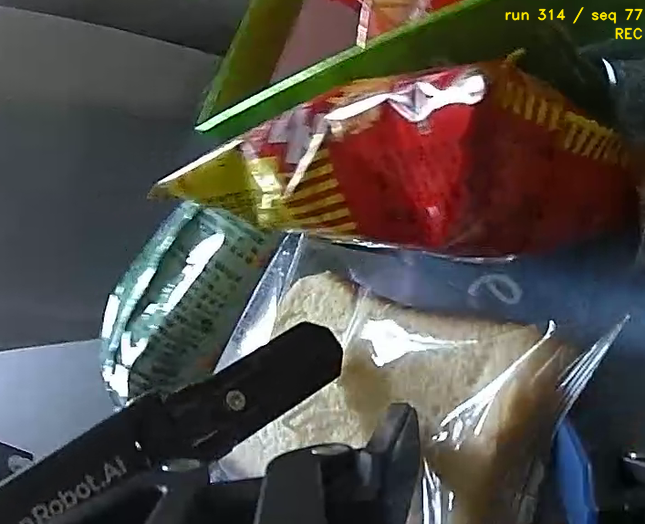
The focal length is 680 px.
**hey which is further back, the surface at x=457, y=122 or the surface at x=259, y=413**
The surface at x=259, y=413.

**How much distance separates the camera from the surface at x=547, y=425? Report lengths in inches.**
4.5 in.

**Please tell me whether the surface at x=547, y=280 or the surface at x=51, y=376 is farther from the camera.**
The surface at x=51, y=376.

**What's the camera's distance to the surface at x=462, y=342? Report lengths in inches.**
5.2 in.

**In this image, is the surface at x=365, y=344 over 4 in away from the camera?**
Yes.

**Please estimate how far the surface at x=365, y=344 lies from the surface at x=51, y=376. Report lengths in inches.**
43.5 in.

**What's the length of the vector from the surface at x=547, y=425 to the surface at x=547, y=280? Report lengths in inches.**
2.6 in.

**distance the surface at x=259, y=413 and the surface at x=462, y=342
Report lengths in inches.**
1.9 in.

